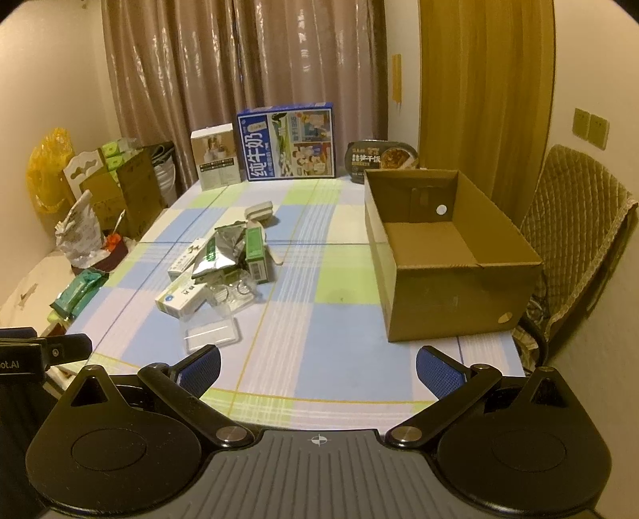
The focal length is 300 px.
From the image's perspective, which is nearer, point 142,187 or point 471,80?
point 471,80

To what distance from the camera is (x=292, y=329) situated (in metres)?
0.44

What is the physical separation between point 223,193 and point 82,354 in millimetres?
772

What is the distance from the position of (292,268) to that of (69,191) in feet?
4.91

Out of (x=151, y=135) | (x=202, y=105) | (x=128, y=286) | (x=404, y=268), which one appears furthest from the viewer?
(x=151, y=135)

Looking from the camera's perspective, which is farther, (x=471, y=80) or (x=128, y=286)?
(x=471, y=80)

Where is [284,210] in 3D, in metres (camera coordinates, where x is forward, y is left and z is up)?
(0.738, 0.088, 0.165)

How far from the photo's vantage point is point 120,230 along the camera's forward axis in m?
1.23

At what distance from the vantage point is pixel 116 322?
458 mm

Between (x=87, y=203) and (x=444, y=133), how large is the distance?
1481mm

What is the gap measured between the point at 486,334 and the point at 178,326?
19.11 inches

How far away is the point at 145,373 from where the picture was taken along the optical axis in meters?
0.08

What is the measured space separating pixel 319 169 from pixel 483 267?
65.2 cm

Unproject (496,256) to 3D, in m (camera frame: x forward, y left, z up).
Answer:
(0.448, -0.304, 0.034)

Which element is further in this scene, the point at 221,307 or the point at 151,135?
the point at 151,135

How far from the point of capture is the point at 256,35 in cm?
126.3

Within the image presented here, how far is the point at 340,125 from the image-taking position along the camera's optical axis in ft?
5.22

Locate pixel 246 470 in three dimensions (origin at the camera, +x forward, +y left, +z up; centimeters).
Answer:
(4.6, 1.3, -3.6)

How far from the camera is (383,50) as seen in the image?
1267 millimetres

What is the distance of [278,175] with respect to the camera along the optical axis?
88.3 cm

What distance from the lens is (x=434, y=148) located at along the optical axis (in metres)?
0.87

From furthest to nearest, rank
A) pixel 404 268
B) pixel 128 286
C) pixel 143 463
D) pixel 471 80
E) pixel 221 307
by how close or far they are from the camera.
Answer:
pixel 471 80, pixel 128 286, pixel 221 307, pixel 404 268, pixel 143 463

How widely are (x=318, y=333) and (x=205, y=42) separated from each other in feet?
5.94
